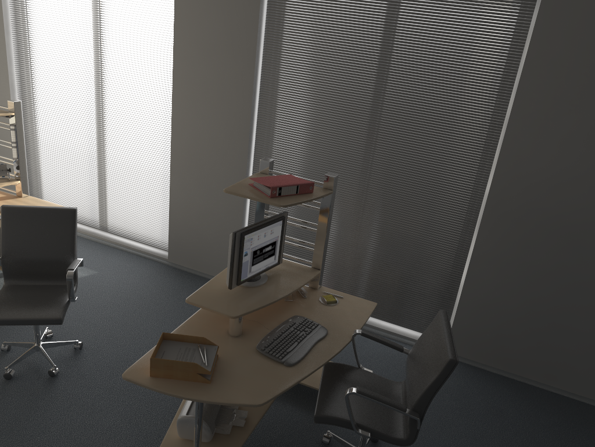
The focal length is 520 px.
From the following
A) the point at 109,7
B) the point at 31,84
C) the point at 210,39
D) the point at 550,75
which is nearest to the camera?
the point at 550,75

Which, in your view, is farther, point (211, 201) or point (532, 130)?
point (211, 201)

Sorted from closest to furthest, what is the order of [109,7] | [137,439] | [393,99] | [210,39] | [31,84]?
[137,439]
[393,99]
[210,39]
[109,7]
[31,84]

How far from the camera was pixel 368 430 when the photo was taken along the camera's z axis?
274 cm

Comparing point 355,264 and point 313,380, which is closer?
point 313,380

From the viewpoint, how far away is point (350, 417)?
105 inches

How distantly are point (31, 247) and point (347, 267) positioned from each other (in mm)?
2492

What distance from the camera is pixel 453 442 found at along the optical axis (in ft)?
11.3

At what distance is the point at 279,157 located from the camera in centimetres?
446

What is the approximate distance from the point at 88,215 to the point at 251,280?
304cm

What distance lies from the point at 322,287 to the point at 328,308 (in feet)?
0.90

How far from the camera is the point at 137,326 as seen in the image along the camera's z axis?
13.8 feet

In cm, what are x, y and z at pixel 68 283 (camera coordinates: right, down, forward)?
(-150, 39, 337)

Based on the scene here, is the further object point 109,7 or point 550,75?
point 109,7

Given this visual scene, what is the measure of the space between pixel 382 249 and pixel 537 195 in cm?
127

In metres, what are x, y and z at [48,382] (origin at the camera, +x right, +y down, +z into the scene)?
(-1.70, 1.08, 3.51)

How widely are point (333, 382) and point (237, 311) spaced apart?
0.70 metres

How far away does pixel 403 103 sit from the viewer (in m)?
3.91

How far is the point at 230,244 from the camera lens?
9.85ft

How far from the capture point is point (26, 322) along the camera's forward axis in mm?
3263

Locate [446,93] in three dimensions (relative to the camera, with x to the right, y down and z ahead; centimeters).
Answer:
(109, -95, 378)

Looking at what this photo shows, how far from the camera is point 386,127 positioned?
402cm

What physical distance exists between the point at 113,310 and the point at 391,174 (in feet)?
8.50
